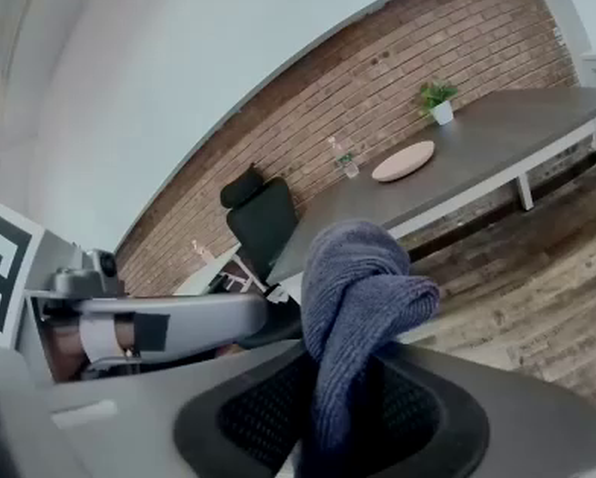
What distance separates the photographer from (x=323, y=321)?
0.311 feet

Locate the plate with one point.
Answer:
(400, 163)

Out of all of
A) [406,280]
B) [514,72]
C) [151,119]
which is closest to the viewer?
[406,280]

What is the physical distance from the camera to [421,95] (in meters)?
0.936

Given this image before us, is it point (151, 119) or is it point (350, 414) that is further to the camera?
point (151, 119)

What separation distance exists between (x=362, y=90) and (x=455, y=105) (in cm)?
50.2

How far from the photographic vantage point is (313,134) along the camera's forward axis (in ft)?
3.930

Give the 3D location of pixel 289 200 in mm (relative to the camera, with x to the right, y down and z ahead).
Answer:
(-48, -213, 1256)

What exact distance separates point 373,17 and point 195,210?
1667 mm

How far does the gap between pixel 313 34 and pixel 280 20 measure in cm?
18.6

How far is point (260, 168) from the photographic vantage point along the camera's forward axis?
54.30 inches

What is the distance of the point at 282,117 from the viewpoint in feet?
3.923

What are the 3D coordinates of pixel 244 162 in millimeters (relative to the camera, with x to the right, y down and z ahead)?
(-344, -474, 1390)

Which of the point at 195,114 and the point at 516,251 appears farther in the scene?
the point at 195,114

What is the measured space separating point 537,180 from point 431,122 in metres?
0.776

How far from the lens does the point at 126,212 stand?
1.734m

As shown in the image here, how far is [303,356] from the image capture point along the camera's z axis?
9.7 cm

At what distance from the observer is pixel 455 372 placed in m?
0.061
